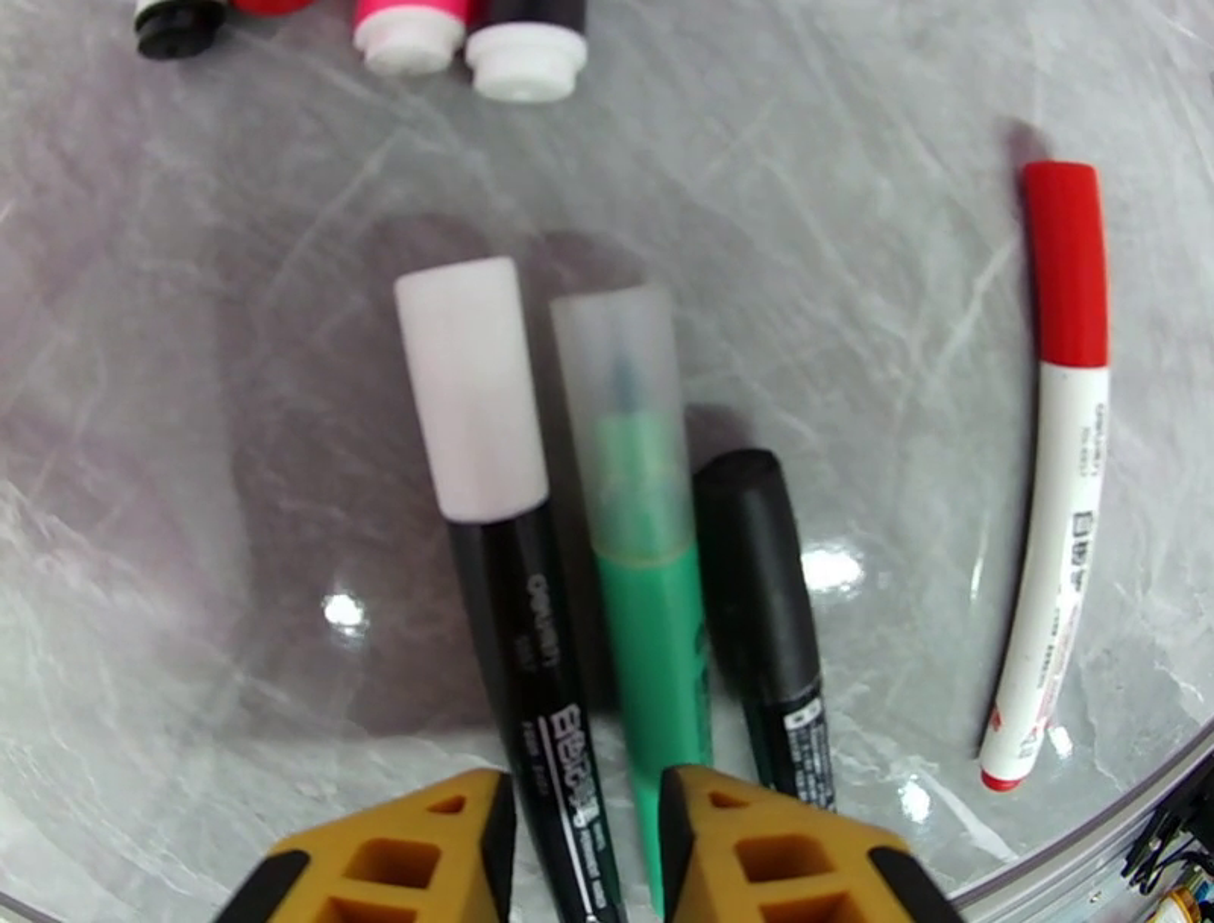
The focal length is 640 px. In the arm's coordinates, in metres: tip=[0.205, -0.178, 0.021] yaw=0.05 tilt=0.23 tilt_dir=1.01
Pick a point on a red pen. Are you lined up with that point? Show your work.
Red pen: at (1046, 501)
Where the gripper would land: (604, 771)
Offset right in the image: about 0.087 m
Offset up in the image: about 0.040 m
Image right, in the arm's axes = (cos(yaw), sin(yaw)) = (cos(0.05), sin(0.05)) = (0.999, 0.050)
Image up, in the arm's axes = (-sin(yaw), cos(yaw)) = (-0.050, 0.999)
Move = offset right * image right + offset up * image up = 0.087 * (0.999, 0.050) + 0.040 * (-0.050, 0.999) = (0.085, 0.044) m
New position = tip + move = (0.205, -0.178) + (0.085, 0.044) = (0.290, -0.134) m
Distance to move = sqrt(0.085^2 + 0.044^2) = 0.096 m
Lined up (within 0.02 m)? 0.096 >= 0.02, so no
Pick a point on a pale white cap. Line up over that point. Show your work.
Pale white cap: at (471, 386)
Where the gripper would land: (604, 771)
Offset right in the image: about -0.017 m
Offset up in the image: about 0.062 m
Image right, in the arm's axes = (cos(yaw), sin(yaw)) = (cos(0.05), sin(0.05)) = (0.999, 0.050)
Image up, in the arm's axes = (-sin(yaw), cos(yaw)) = (-0.050, 0.999)
Move = offset right * image right + offset up * image up = -0.017 * (0.999, 0.050) + 0.062 * (-0.050, 0.999) = (-0.020, 0.061) m
New position = tip + move = (0.205, -0.178) + (-0.020, 0.061) = (0.185, -0.117) m
Distance to move = sqrt((-0.020)^2 + 0.061^2) = 0.064 m
Lined up to begin with (within 0.02 m)? 0.064 >= 0.02, so no
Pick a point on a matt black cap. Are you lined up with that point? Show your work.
Matt black cap: at (750, 556)
Where the gripper would land: (604, 771)
Offset right in the image: about 0.020 m
Offset up in the image: about 0.036 m
Image right, in the arm's axes = (cos(yaw), sin(yaw)) = (cos(0.05), sin(0.05)) = (0.999, 0.050)
Image up, in the arm's axes = (-sin(yaw), cos(yaw)) = (-0.050, 0.999)
Move = offset right * image right + offset up * image up = 0.020 * (0.999, 0.050) + 0.036 * (-0.050, 0.999) = (0.018, 0.037) m
New position = tip + move = (0.205, -0.178) + (0.018, 0.037) = (0.223, -0.141) m
Distance to move = sqrt(0.018^2 + 0.037^2) = 0.041 m
Lined up (within 0.02 m)? 0.041 >= 0.02, so no
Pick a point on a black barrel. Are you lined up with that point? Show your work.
Black barrel: at (531, 682)
Where the gripper would land: (604, 771)
Offset right in the image: about -0.011 m
Offset up in the image: about 0.021 m
Image right, in the arm's axes = (cos(yaw), sin(yaw)) = (cos(0.05), sin(0.05)) = (0.999, 0.050)
Image up, in the arm's axes = (-sin(yaw), cos(yaw)) = (-0.050, 0.999)
Move = offset right * image right + offset up * image up = -0.011 * (0.999, 0.050) + 0.021 * (-0.050, 0.999) = (-0.012, 0.020) m
New position = tip + move = (0.205, -0.178) + (-0.012, 0.020) = (0.193, -0.158) m
Distance to move = sqrt((-0.012)^2 + 0.020^2) = 0.023 m
Lined up (within 0.02 m)? 0.023 >= 0.02, so no
